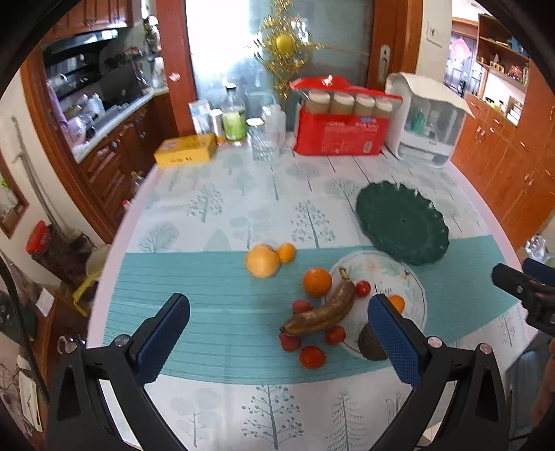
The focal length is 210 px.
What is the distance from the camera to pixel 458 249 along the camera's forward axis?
37.7 centimetres

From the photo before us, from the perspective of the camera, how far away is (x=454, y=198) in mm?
490

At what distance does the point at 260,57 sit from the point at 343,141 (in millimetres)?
391

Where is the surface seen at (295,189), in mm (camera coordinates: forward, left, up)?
(493, -44, 106)

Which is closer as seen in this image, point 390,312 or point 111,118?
point 390,312

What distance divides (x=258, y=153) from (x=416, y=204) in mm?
445

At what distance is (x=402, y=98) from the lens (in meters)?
0.46

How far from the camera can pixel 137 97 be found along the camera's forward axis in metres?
1.41

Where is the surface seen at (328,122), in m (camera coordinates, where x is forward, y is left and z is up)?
(0.485, -0.134, 0.292)

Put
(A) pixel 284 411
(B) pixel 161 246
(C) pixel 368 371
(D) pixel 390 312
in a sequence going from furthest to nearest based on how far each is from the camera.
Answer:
(B) pixel 161 246 → (C) pixel 368 371 → (A) pixel 284 411 → (D) pixel 390 312

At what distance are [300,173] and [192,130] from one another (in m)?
0.44

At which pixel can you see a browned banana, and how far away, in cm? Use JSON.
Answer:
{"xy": [322, 311], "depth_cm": 27.2}

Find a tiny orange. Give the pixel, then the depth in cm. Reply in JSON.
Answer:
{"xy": [286, 252], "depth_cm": 35.5}

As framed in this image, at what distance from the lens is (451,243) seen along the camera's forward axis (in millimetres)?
390

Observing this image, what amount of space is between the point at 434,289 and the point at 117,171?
1.79 m

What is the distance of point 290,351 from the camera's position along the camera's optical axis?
10.29 inches

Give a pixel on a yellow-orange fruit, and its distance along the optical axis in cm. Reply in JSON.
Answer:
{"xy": [262, 261], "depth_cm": 32.4}

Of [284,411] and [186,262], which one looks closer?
[284,411]

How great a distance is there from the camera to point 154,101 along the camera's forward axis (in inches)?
61.26

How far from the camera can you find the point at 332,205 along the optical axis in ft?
1.51
